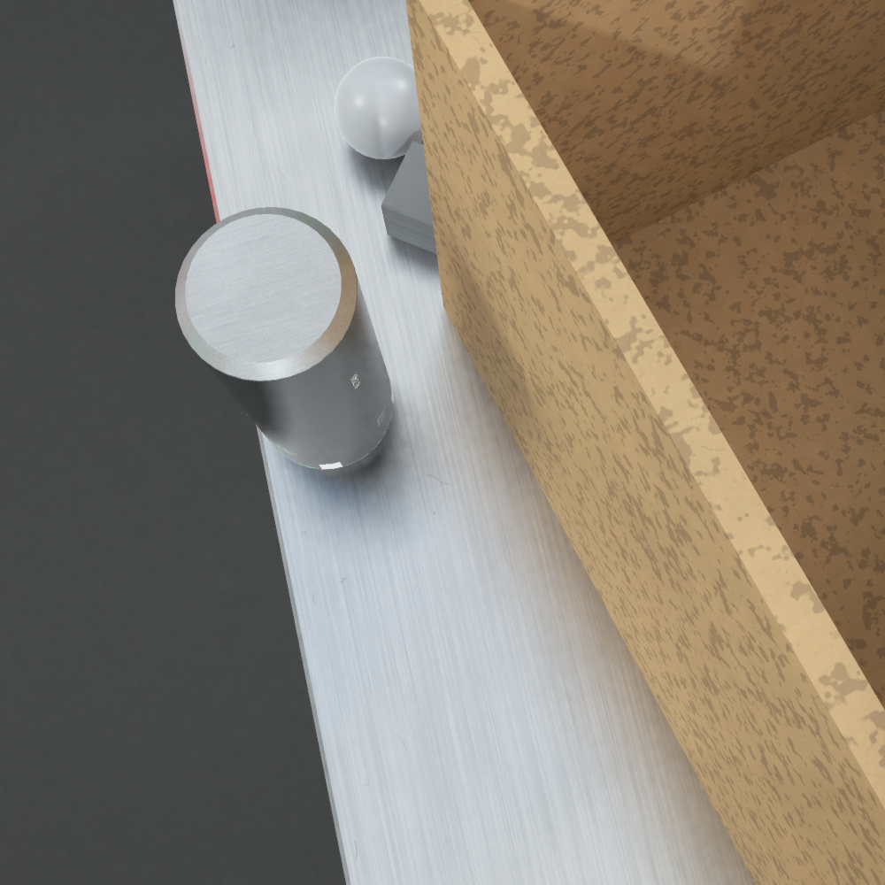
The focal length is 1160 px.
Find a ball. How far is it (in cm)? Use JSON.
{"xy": [379, 108], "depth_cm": 44.9}
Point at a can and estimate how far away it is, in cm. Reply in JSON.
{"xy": [288, 334], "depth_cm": 32.8}
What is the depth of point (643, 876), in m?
0.418
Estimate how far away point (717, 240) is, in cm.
46.7
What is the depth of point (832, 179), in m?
0.471
